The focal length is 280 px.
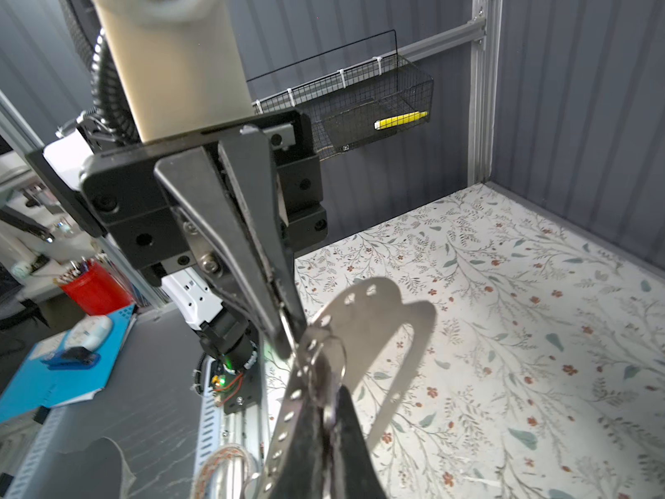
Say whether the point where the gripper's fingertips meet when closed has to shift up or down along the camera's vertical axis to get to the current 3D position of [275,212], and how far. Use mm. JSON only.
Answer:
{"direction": "up", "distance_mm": 61}

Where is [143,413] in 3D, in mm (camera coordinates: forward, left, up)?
(558, 376, -304)

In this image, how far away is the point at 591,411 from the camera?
1.228 ft

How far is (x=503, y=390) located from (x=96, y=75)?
1.755 feet

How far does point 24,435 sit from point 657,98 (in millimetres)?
1318

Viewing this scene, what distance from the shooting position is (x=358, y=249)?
0.755 metres

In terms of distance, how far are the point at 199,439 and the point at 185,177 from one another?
1.780 feet

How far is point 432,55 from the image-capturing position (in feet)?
2.219

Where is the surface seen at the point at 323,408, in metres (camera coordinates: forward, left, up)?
(0.082, 0.003, -0.043)

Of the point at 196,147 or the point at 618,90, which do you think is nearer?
the point at 196,147

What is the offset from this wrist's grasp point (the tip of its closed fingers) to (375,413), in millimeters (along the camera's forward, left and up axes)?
(344, -67, -190)

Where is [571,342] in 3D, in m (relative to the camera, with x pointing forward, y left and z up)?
(0.442, -0.375, -0.136)

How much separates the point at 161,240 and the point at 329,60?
2.077ft

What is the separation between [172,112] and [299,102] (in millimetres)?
576

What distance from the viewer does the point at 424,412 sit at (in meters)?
0.428

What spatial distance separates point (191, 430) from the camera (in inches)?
19.98

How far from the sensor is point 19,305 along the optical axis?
1004 mm

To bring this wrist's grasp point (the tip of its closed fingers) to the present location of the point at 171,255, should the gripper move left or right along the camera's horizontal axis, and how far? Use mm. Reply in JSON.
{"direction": "left", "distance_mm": 79}

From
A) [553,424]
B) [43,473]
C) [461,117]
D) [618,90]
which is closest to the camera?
[553,424]

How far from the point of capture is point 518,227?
2.148 feet

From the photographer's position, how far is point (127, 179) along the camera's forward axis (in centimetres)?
10.6

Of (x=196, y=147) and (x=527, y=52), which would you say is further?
(x=527, y=52)

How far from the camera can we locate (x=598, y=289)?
49.2 cm

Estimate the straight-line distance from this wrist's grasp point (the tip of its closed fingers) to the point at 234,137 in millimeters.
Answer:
101

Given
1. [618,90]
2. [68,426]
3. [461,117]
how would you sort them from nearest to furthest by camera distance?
[618,90], [68,426], [461,117]

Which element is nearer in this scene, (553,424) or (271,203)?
(271,203)

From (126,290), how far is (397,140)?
2.901 feet
